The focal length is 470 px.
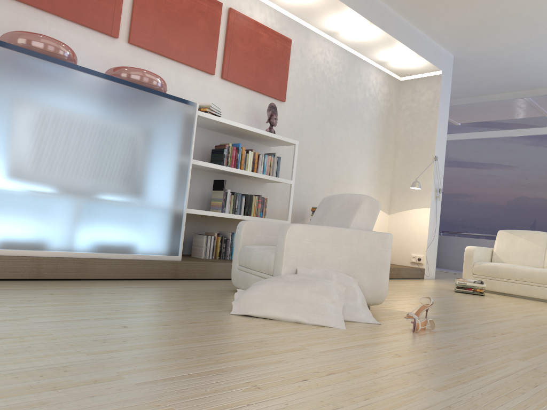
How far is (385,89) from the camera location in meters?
7.53

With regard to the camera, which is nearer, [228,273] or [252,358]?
[252,358]

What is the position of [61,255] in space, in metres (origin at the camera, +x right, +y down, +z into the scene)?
(-1.52, 0.37, 3.40)

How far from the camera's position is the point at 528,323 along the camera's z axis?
12.0ft

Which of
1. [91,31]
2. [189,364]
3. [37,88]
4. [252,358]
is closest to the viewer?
[189,364]

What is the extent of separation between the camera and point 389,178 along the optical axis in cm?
770

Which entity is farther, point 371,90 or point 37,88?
point 371,90

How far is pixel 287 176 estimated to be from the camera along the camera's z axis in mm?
6007

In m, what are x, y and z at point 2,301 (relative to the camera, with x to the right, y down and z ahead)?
(-1.42, 0.50, 2.48)

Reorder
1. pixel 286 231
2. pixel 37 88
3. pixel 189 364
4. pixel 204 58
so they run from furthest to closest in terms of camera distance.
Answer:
pixel 204 58, pixel 37 88, pixel 286 231, pixel 189 364

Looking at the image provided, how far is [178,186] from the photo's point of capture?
4071 millimetres

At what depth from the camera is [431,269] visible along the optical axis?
7.34 metres

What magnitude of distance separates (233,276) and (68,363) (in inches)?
86.4

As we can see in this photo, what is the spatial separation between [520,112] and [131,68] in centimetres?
883

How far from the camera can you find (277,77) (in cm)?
577

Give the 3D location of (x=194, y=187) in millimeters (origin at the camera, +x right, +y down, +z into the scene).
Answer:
(-834, -189, 5014)

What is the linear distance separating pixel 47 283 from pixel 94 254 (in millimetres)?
449

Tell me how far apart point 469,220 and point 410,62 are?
24.8ft

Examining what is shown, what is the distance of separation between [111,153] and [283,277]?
5.55 feet

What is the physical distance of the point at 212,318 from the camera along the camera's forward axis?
102 inches

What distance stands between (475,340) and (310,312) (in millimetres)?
973

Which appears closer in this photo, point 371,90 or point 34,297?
point 34,297

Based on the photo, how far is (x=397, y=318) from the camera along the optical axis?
10.6ft
